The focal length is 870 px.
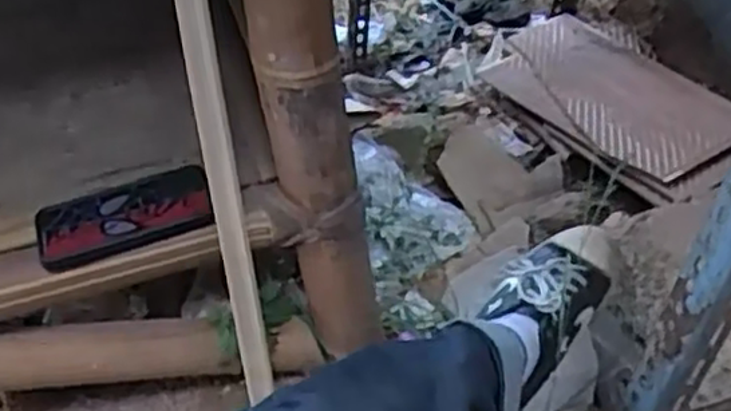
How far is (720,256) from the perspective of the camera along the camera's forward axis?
0.618m

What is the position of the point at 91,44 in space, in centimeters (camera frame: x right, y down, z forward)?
(-33.7, -19.8, 105.5)

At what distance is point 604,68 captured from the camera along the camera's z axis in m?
1.329

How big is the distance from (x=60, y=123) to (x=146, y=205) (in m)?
0.204

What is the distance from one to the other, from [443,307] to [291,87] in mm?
394

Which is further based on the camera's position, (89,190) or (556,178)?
(556,178)

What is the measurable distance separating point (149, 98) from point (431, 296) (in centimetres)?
41.5

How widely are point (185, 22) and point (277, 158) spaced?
19.4 cm

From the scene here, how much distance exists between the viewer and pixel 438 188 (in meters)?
1.197

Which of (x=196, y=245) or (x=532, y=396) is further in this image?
(x=532, y=396)

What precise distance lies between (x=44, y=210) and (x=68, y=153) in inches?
4.06

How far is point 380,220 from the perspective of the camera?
109.3 centimetres

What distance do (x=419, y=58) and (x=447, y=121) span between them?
0.266 meters

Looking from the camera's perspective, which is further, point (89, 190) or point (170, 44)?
point (170, 44)

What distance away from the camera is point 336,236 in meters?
0.860

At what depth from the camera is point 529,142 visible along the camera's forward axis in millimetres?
1291

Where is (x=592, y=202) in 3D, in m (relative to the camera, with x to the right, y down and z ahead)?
(0.304, -0.004, 1.174)

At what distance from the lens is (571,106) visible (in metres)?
1.292

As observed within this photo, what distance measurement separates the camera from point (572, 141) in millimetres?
1263

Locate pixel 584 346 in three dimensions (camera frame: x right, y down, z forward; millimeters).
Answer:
(230, 148, 924)

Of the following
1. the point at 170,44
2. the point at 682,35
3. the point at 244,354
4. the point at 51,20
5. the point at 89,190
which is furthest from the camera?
the point at 682,35

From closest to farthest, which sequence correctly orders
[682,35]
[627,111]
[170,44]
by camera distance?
1. [170,44]
2. [627,111]
3. [682,35]

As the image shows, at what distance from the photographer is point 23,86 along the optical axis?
1.027 m
